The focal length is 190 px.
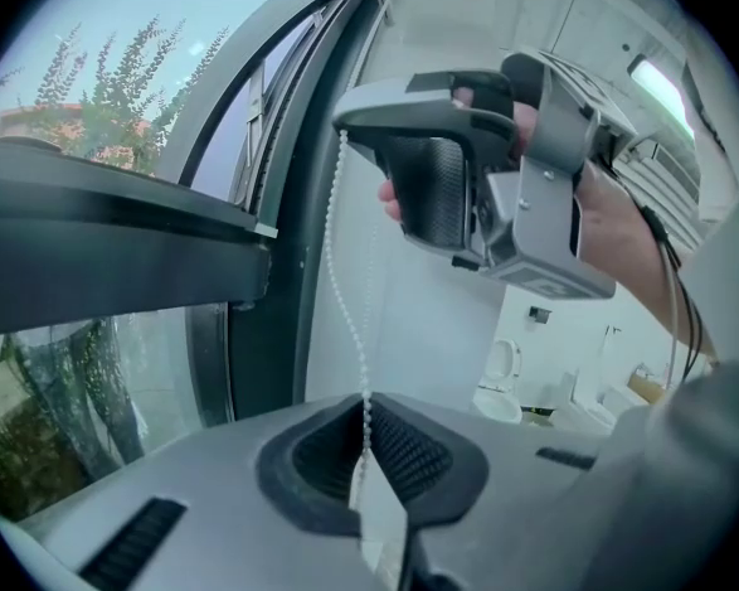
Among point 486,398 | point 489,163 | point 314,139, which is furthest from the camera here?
point 486,398

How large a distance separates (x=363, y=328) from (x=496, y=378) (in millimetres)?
1543

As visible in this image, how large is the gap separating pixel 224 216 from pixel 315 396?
0.259m

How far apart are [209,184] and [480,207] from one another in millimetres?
387

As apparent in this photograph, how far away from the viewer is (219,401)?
27.1 cm

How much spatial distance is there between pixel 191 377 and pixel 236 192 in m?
0.386

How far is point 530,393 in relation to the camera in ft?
4.706

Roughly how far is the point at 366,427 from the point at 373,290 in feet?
0.514

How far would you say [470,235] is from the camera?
0.109 m

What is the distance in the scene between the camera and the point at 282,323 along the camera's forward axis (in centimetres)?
22.2

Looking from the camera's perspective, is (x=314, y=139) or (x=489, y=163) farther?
(x=314, y=139)

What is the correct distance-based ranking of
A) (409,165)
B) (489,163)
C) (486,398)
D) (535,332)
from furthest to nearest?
(535,332) > (486,398) > (409,165) > (489,163)

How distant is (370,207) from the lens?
223 millimetres

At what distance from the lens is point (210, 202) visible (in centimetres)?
11.7

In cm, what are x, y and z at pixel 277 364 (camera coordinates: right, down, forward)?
(-12.3, 9.3, 23.0)

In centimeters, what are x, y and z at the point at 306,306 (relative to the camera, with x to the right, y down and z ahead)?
(-7.8, 1.4, 22.6)

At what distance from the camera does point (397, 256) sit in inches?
8.60

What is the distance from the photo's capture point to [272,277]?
220 millimetres

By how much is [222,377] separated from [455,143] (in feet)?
1.379

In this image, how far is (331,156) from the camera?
20.7cm

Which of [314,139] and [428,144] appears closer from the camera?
[428,144]

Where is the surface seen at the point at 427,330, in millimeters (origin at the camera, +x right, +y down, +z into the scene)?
(67, 41, 214)

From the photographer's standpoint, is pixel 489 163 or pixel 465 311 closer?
pixel 489 163
